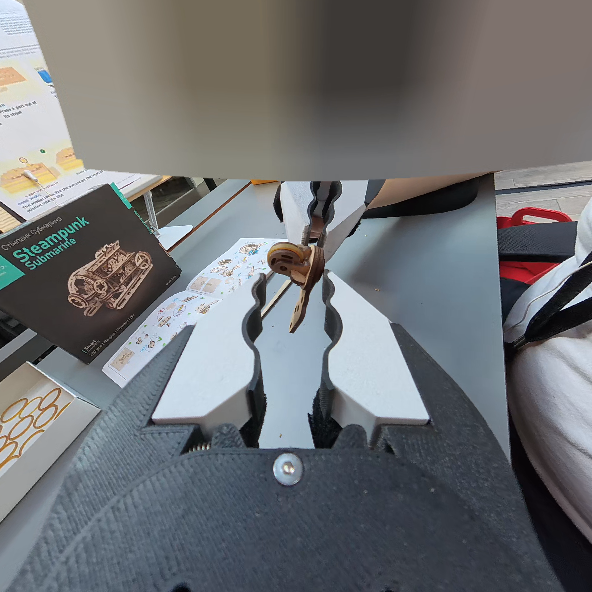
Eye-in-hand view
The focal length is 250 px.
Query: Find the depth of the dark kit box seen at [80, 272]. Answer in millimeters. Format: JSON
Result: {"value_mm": 328}
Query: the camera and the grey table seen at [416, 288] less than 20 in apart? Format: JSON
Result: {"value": true}
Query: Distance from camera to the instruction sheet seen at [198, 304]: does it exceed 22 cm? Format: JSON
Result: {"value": true}
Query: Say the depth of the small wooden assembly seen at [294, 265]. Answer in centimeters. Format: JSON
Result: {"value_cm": 14.2}
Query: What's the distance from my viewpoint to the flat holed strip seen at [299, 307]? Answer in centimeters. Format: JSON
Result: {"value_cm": 14.9}
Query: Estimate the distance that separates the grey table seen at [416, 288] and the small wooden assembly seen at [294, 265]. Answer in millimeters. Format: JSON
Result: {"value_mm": 173}
